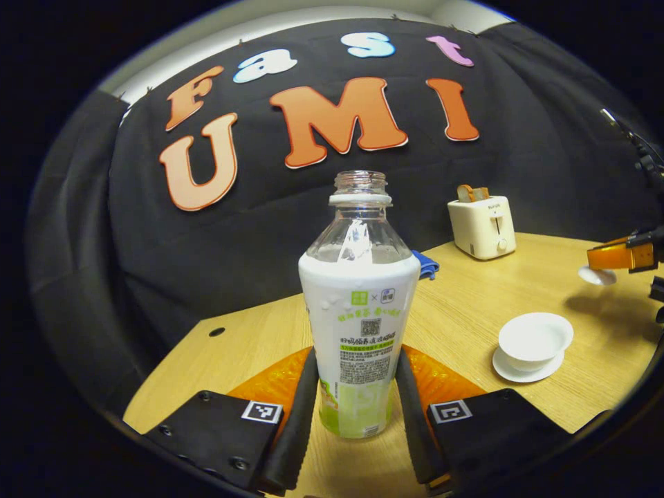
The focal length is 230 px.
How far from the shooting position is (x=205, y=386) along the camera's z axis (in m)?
0.256

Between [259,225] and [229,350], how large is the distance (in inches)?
14.25

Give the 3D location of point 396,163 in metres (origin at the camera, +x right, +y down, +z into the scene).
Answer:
(0.182, -0.283, 0.579)

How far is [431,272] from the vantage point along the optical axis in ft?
1.504

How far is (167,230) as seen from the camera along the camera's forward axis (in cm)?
53.6

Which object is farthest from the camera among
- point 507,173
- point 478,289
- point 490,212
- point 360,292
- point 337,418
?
point 507,173

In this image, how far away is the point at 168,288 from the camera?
1.820 ft

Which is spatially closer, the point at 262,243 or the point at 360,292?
the point at 360,292

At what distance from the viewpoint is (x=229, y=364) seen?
12.74 inches

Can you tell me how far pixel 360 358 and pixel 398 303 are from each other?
0.122ft

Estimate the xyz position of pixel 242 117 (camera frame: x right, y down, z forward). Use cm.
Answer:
(-28.5, -44.8, 52.1)

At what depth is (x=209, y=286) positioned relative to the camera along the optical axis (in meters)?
0.578

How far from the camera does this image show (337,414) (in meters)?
0.112

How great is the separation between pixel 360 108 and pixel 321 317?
2.196 ft

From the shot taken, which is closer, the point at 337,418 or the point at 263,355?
the point at 337,418

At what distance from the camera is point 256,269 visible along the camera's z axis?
1.938 feet

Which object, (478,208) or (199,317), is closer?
(478,208)

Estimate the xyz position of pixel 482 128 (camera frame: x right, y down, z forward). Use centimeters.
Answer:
(46.8, -45.1, 48.6)

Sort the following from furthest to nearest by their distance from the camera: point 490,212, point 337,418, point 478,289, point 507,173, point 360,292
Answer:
point 507,173 → point 490,212 → point 478,289 → point 337,418 → point 360,292

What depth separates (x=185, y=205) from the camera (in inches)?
21.41

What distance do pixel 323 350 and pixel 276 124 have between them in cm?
64.9

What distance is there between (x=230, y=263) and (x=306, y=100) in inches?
22.91

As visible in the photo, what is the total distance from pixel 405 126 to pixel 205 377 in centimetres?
86.5
